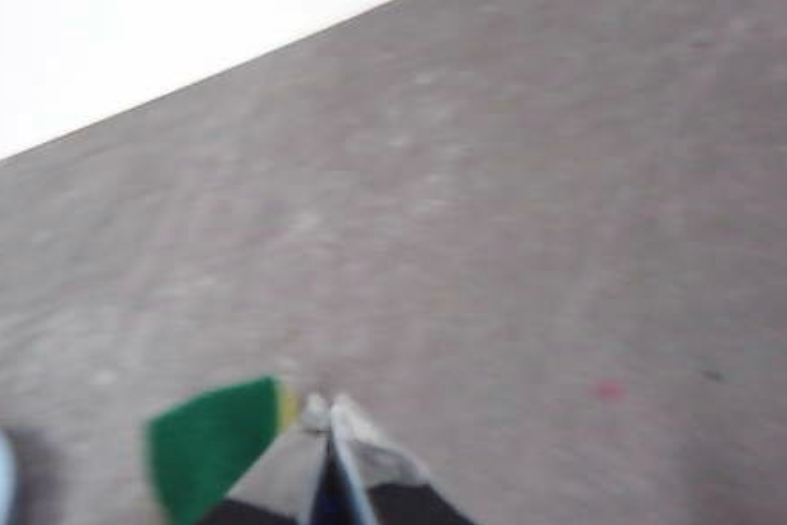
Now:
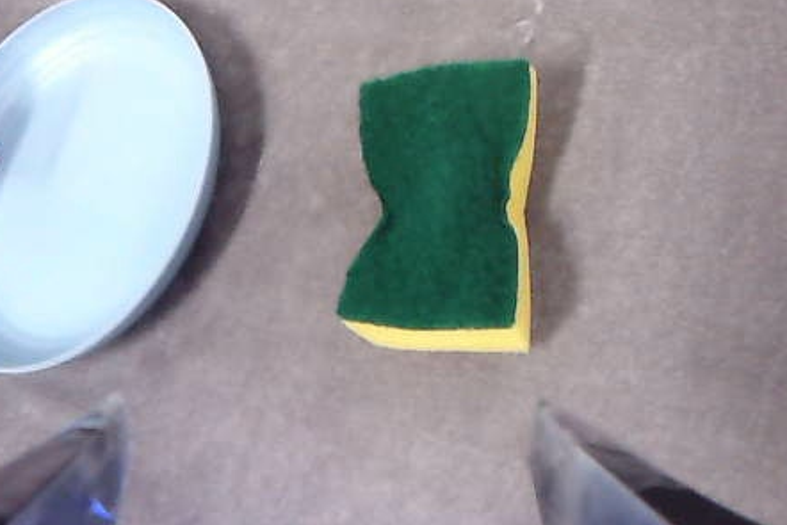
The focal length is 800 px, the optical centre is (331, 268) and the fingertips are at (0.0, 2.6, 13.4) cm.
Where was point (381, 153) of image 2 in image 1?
[164, 466]
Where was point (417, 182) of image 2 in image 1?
[194, 476]
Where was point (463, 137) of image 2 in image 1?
[227, 435]
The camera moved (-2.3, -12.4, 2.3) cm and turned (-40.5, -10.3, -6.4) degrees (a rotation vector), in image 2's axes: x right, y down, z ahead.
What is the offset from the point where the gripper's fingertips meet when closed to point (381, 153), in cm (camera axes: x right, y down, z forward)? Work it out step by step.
Same point in image 1: (164, 466)
Lens distortion: small
With the camera's turn undone = (164, 466) rotated by (40.5, 10.3, 6.4) degrees = (320, -145)
Parallax in y = -145 - 153 = -298 px
Pixels from centre = -145 - 268 = -413 px
Depth = (focal length * move down - pixels from centre * move ahead) / parallax = (800 * (-12.4) - (-413) * 2.3) / (-298) = (-9920 - (-949.9)) / (-298) = -8970.1 / (-298) = 30.1 cm
Right of the camera = (x - centre x) * depth / focal length = (381 - 331) * 30.1 / 800 = 1.9 cm
Down from the camera = (y - centre y) * depth / focal length = (153 - 268) * 30.1 / 800 = -4.3 cm
Offset = (right, down, depth) - fingertips = (1.9, -4.3, 30.1) - (0.0, 2.6, 13.4) = (1.9, -6.9, 16.7) cm
Between the fingers? no
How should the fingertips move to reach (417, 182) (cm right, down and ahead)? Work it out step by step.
Same point in image 1: (194, 476)
Lens distortion: small
With the camera's turn undone = (194, 476) rotated by (40.5, 10.3, 6.4) degrees = (351, -130)
Parallax in y = -130 - 182 = -312 px
Pixels from centre = -130 - 268 = -398 px
Depth = (focal length * move down - pixels from centre * move ahead) / parallax = (800 * (-12.4) - (-398) * 2.3) / (-312) = (-9920 - (-915.4)) / (-312) = -9004.6 / (-312) = 28.9 cm
Right of the camera = (x - centre x) * depth / focal length = (417 - 331) * 28.9 / 800 = 3.1 cm
Down from the camera = (y - centre y) * depth / focal length = (182 - 268) * 28.9 / 800 = -3.1 cm
Offset = (right, down, depth) - fingertips = (3.1, -3.1, 28.9) - (0.0, 2.6, 13.4) = (3.1, -5.7, 15.5) cm
Between the fingers? no
